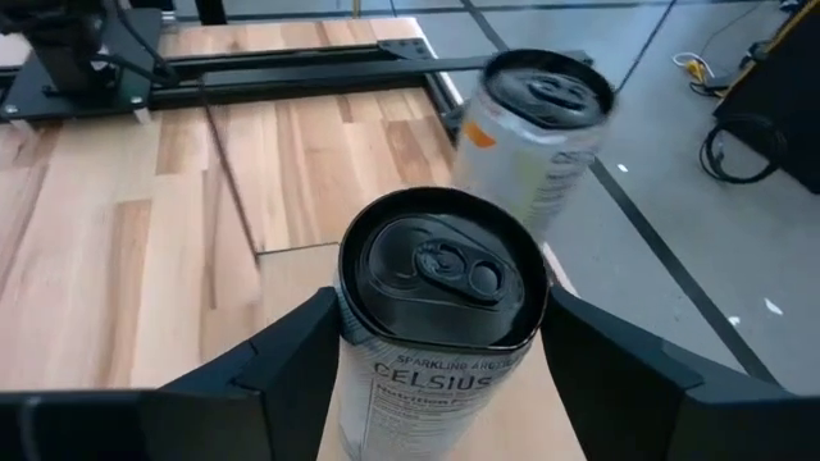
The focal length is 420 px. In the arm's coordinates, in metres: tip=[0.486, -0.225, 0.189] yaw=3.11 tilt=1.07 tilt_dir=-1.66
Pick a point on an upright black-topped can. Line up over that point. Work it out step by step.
Upright black-topped can: pixel (441, 277)
Spot straight below the gripper: (447, 304)
Gap right in the picture ≈ -0.003 m
Gap up in the picture ≈ 0.003 m
Picture right, in the arm's axes = (cos(yaw), sin(yaw)) = (cos(3.11), sin(3.11)) = (-1.000, 0.032)
Picture up, in the arm's axes = (-sin(yaw), cos(yaw)) = (-0.032, -1.000)
Move = gap right × picture right + gap up × picture up = -0.003 × (-1.000, 0.032) + 0.003 × (-0.032, -1.000) = (0.003, -0.003) m
Goal = tip + move = (0.486, -0.225) + (0.003, -0.003) = (0.489, -0.228) m
Distance to move = √(0.003² + (-0.003)²) = 0.004 m
Already lined up (within 0.02 m)? 0.004 < 0.02, so yes
